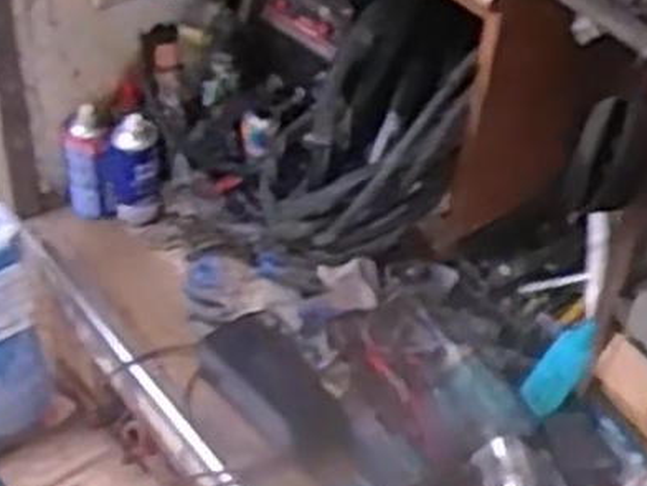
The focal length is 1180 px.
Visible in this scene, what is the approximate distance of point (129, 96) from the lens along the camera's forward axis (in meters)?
1.59

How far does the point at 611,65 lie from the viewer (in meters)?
1.37

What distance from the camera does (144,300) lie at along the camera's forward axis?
5.593 ft

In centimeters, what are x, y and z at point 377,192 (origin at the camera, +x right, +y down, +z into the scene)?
(6.6, -6.3, 147.6)

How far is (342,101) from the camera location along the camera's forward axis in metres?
1.57

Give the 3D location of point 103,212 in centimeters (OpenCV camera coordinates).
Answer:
(-31.4, -4.3, 167.3)

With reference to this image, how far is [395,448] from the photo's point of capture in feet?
4.57

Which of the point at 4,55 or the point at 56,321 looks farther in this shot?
the point at 56,321

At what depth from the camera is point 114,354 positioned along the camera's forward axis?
4.998 feet

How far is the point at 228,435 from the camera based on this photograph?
4.813ft

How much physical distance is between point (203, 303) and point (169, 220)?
159 millimetres

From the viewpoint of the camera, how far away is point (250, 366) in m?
1.51

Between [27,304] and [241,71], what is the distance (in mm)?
441

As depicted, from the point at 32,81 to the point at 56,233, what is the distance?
0.25 m

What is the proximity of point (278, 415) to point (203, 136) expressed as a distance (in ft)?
1.33

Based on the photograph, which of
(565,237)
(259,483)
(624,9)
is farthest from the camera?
(565,237)

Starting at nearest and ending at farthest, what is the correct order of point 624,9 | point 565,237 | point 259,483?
1. point 624,9
2. point 259,483
3. point 565,237

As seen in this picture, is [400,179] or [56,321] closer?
[400,179]

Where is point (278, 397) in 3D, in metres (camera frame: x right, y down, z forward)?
(-0.057, 0.193, 1.485)

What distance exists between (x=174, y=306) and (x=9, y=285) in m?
0.24

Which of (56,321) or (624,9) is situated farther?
(56,321)

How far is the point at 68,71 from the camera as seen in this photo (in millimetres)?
1567

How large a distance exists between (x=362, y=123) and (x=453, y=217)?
0.17 meters
